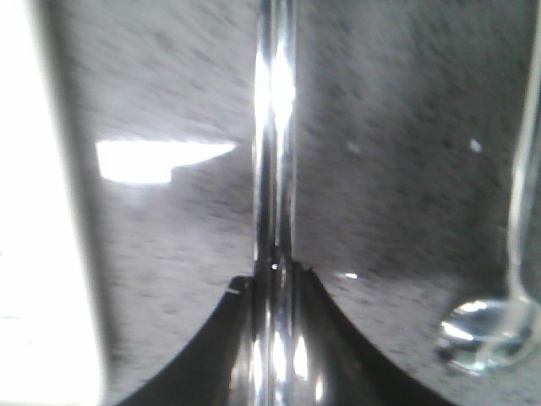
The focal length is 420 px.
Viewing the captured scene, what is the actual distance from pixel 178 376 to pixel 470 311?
0.127 metres

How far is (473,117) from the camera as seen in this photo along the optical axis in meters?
0.135

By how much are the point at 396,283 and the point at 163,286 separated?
0.291 feet

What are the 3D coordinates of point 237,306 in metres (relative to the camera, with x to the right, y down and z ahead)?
(-0.007, 0.025, 0.093)

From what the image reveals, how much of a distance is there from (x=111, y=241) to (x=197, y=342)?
90 millimetres

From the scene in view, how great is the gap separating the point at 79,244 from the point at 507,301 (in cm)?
16.0

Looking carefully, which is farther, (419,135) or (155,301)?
(155,301)

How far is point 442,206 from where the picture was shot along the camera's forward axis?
0.476 feet

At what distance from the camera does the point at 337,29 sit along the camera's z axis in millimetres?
129

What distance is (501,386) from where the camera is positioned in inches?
6.53

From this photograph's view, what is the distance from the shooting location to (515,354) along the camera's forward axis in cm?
16.1

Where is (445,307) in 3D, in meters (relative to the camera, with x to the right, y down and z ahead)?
(0.067, 0.043, 0.157)

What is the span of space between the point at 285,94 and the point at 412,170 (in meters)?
0.050

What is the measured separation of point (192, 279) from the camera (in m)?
0.160

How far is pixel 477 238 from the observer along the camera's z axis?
0.148m

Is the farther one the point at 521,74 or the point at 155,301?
the point at 155,301

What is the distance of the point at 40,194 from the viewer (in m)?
0.151

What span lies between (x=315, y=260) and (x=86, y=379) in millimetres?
109

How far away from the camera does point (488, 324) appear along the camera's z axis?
0.517ft

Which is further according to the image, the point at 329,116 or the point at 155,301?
the point at 155,301

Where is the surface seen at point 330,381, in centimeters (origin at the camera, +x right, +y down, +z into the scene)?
(1.0, 3.1, 6.8)
